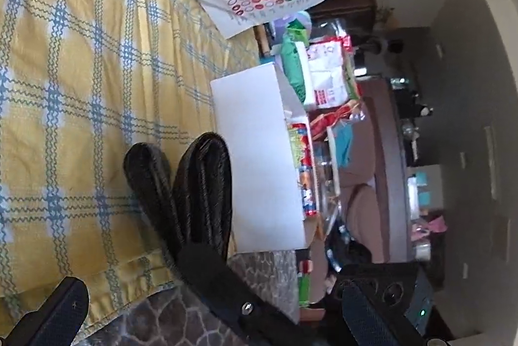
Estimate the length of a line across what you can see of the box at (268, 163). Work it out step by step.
Physical size ≈ 18.5 cm
Edge pixels: (253, 68), (282, 249)
Apparent size = sqrt((282 - 253)^2 + (249 - 68)^2) = 183 px
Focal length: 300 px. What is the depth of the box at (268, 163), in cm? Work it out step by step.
Depth = focal length * physical size / apparent size = 300 * 18.5 / 183 = 30.3 cm
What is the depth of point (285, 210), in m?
0.289
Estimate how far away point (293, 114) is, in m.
0.537
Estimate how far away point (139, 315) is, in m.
0.163
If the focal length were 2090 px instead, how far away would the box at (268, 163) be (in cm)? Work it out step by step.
Depth = focal length * physical size / apparent size = 2090 * 18.5 / 183 = 211.3 cm
